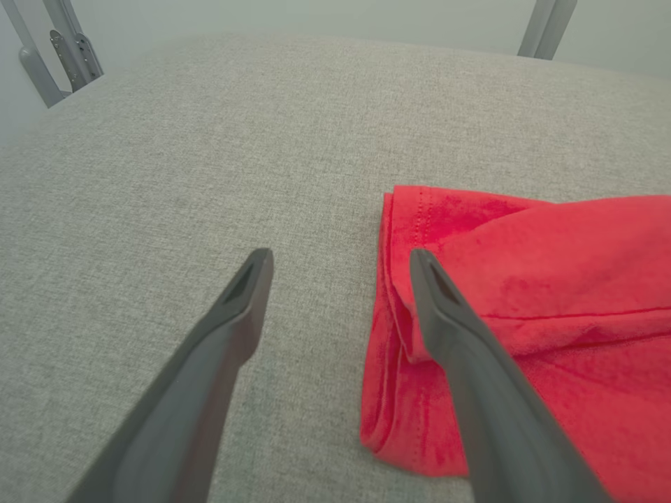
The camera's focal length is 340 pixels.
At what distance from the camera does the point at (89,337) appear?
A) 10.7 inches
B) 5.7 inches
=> B)
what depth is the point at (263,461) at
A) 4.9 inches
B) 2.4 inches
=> A)
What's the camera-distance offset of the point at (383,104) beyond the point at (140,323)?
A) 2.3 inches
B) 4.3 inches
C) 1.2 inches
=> B)
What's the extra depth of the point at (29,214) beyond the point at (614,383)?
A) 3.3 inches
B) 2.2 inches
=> B)
